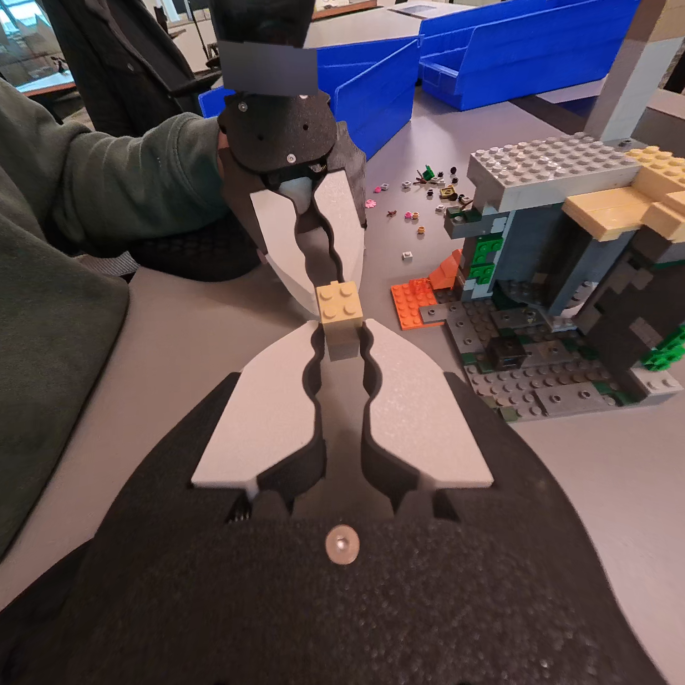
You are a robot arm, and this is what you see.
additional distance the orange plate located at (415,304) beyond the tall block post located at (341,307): 118 mm
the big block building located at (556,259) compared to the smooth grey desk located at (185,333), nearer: the big block building
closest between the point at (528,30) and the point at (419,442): the point at (419,442)
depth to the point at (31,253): 191 mm
